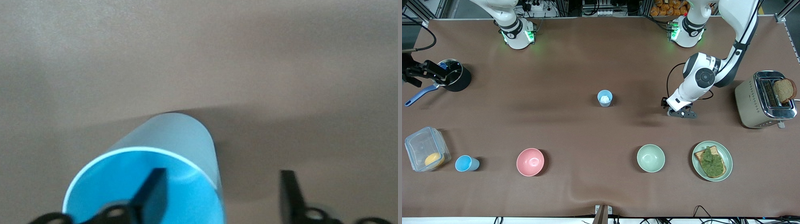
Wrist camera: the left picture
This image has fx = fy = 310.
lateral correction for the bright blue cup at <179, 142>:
left
